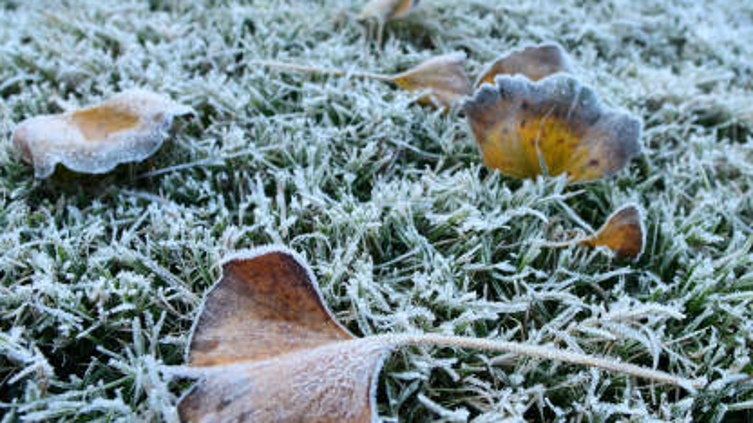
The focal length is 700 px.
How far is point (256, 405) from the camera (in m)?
0.123
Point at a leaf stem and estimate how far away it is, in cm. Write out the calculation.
Pixel: (540, 355)
Edge pixels: (391, 337), (699, 384)
Span in the image = sqrt((699 - 391)^2 + (384 - 337)^2) = 312 px
Real span: about 6.2 cm
Depth = focal length * real span / span in the image = 700 * 6.2 / 312 = 13.9 cm
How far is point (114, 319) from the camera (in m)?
0.148
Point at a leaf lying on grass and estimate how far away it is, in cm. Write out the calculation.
Pixel: (301, 380)
Edge pixels: (174, 373), (692, 384)
Span in the image = sqrt((692 - 174)^2 + (384 - 373)^2) = 518 px
Real span: about 9.4 cm
Depth = focal length * real span / span in the image = 700 * 9.4 / 518 = 12.7 cm
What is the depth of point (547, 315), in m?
0.162
